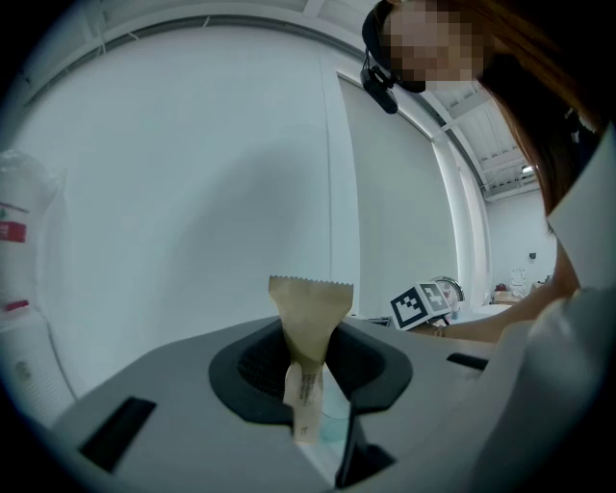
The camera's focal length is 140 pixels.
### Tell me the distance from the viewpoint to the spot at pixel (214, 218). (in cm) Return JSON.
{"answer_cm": 28.0}

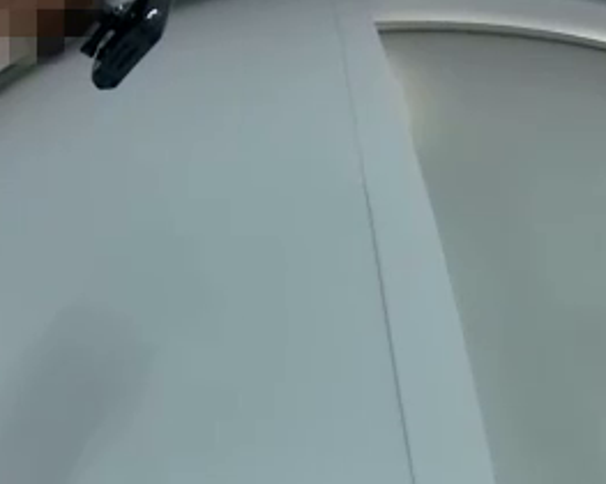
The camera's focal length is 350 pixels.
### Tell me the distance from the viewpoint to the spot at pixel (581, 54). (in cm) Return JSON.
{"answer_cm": 117.9}

